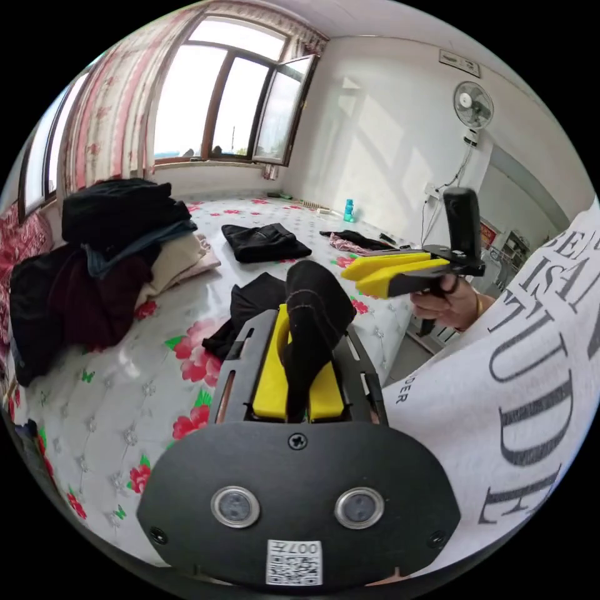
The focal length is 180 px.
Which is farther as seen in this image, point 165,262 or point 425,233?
point 425,233

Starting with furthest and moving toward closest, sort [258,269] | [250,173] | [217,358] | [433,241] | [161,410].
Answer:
1. [250,173]
2. [433,241]
3. [258,269]
4. [217,358]
5. [161,410]

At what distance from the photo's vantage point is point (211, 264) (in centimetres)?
61.7

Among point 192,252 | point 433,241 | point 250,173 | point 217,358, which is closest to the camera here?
point 217,358

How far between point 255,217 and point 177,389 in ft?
4.426

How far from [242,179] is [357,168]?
4.501 feet

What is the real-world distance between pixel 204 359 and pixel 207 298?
0.229 meters

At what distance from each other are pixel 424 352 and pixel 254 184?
2979mm

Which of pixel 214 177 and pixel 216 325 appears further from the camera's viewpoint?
pixel 214 177

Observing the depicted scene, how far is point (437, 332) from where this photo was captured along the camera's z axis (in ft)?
5.296

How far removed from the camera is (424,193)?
1.231m

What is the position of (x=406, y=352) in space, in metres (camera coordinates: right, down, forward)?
(1.123, 0.505, 1.670)

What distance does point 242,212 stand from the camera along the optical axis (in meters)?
1.338

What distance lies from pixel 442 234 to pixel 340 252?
1190 millimetres

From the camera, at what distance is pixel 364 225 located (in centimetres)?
174.9

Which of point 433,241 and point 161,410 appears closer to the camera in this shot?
point 161,410

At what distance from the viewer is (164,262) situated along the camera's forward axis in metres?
0.471

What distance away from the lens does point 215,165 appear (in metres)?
1.445

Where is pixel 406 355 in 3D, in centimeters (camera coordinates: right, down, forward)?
(110.3, 52.9, 163.5)

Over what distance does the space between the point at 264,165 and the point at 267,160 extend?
11.0cm

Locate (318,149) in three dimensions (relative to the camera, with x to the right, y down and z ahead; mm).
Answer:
(194, -1908, 1635)

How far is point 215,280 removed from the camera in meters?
0.614

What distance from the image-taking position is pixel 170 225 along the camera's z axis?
44.9 cm
